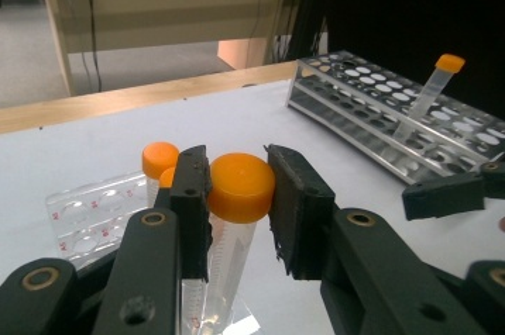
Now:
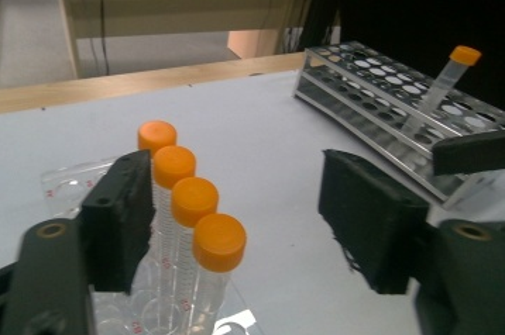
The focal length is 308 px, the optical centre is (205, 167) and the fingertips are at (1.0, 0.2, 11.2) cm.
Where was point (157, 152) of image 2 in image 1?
[162, 174]
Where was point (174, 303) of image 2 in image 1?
[184, 319]
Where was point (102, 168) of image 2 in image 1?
[104, 188]
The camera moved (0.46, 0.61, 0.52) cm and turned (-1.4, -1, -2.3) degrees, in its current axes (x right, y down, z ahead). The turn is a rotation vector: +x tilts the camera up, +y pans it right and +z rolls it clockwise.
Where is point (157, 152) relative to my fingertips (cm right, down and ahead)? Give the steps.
Same point in image 1: (162, 174)
Lens distortion: small
Without the rotation = (162, 174) rotated by (1.4, 1, 2.3) degrees = (167, 165)
Disparity in y = 165 - 152 = 13 px
Pixels from centre = 165 - 167 = -2 px
Depth = (focal length * move down - pixels from centre * move ahead) / disparity = (308 * 0.61 - (-2) * 0.52) / 13 = (187.88 - (-1.04)) / 13 = 188.92 / 13 = 14.5 cm
Right of the camera = (x - centre x) * depth / focal length = (157 - 205) * 14.5 / 308 = -2.3 cm
Down from the camera = (y - centre y) * depth / focal length = (152 - 167) * 14.5 / 308 = -0.7 cm
From the fingertips = (right, down, depth) - fingertips = (-2.3, -0.7, 14.5) - (1.0, 0.2, 11.2) = (-3.3, -0.9, 3.3) cm
Between the fingers? no
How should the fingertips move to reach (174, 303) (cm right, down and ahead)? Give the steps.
Same point in image 1: (184, 319)
Lens distortion: small
Without the rotation = (184, 319) rotated by (1.4, 1, 2.3) degrees = (184, 309)
Disparity in x = 184 - 174 = 10 px
Pixels from centre = 184 - 205 = -21 px
Depth = (focal length * move right - pixels from centre * move ahead) / disparity = (308 * 0.46 - (-21) * 0.52) / 10 = (141.68 - (-10.92)) / 10 = 152.6 / 10 = 15.3 cm
Right of the camera = (x - centre x) * depth / focal length = (174 - 205) * 15.3 / 308 = -1.5 cm
Down from the camera = (y - centre y) * depth / focal length = (303 - 167) * 15.3 / 308 = 6.8 cm
From the fingertips = (right, down, depth) - fingertips = (-1.5, 6.8, 15.3) - (1.0, 0.2, 11.2) = (-2.5, 6.6, 4.1) cm
Between the fingers? no
